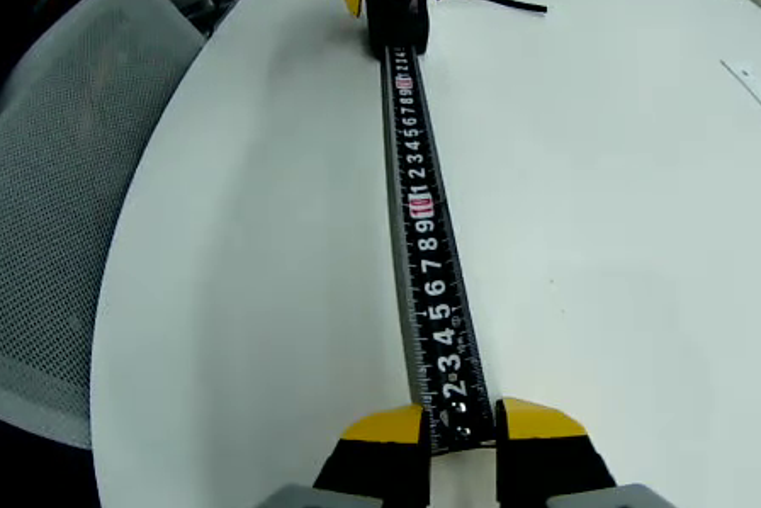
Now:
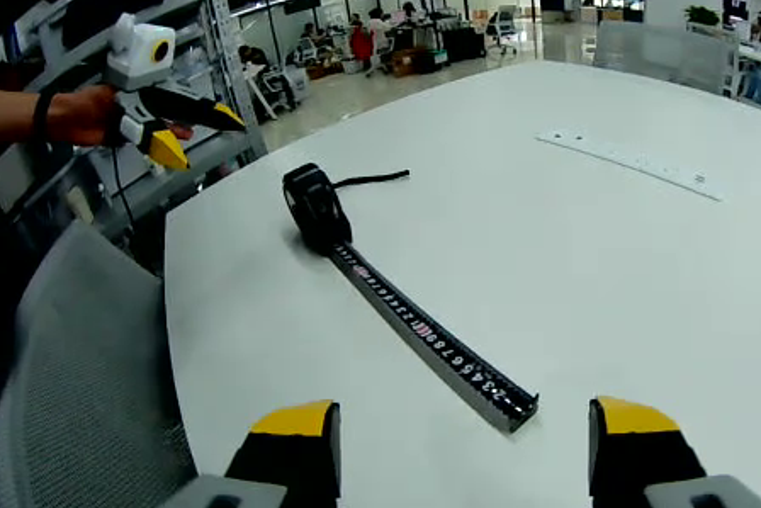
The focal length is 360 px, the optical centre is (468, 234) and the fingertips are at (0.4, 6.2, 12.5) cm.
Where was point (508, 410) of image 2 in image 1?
[448, 428]
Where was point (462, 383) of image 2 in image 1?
[414, 332]
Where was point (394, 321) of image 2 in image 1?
[392, 173]
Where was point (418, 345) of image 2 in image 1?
[398, 229]
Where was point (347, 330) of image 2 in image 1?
[336, 162]
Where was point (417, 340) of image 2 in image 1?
[400, 220]
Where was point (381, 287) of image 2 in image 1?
[413, 115]
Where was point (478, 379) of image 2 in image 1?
[442, 341]
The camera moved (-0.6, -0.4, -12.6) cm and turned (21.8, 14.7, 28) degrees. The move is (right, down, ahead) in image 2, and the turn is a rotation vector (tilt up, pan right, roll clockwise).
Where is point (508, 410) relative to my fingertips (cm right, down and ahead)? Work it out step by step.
Match in image 1: (448, 428)
Lens distortion: large, but it mostly cancels out here
Corrected for the turn = (448, 428) rotated by (-21.8, -14.7, -28) degrees = (505, 670)
Disparity in y = 670 − 410 = 260 px
Pixels from centre = 670 − 234 = 436 px
Depth = (focal length × move down − pixels from centre × move ahead) ÷ disparity = (360 × (-0.4) − 436 × (-12.6)) ÷ 260 = (-144 − (-5493.6)) ÷ 260 = 5349.6 ÷ 260 = 20.6 cm
Right of the camera ≈ 2.5 cm
Down from the camera ≈ 11.1 cm
Offset = (right, down, depth) − fingertips = (2.5, 11.1, 20.6) − (0.4, 6.2, 12.5) = (2.1, 4.9, 8.1) cm
Between the fingers? no
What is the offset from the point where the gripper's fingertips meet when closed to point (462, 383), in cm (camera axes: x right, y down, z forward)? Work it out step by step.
Match in image 1: (414, 332)
Lens distortion: small
Corrected for the turn = (414, 332) rotated by (-21.8, -14.7, -28) degrees = (402, 559)
Disparity in y = 559 − 383 = 176 px
Pixels from centre = 559 − 234 = 325 px
Depth = (focal length × move down − pixels from centre × move ahead) ÷ disparity = (360 × (-0.4) − 325 × (-12.6)) ÷ 176 = (-144 − (-4095)) ÷ 176 = 3951 ÷ 176 = 22.4 cm
Right of the camera ≈ -0.4 cm
Down from the camera ≈ 9.9 cm
Offset = (right, down, depth) − fingertips = (-0.4, 9.9, 22.4) − (0.4, 6.2, 12.5) = (-0.8, 3.7, 9.9) cm
Between the fingers? no
